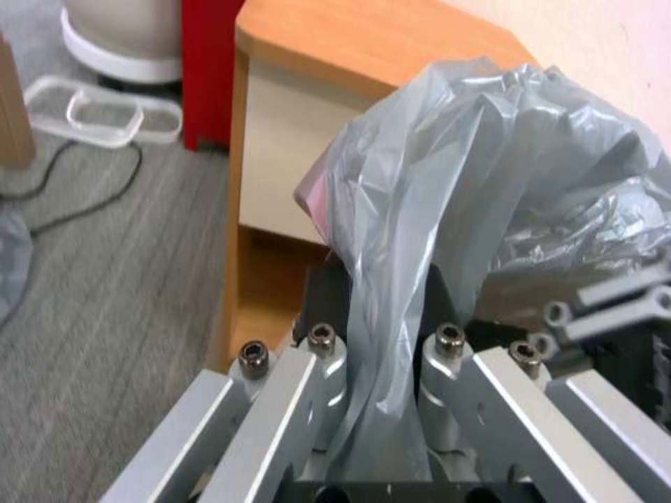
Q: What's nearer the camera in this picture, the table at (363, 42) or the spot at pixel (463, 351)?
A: spot at pixel (463, 351)
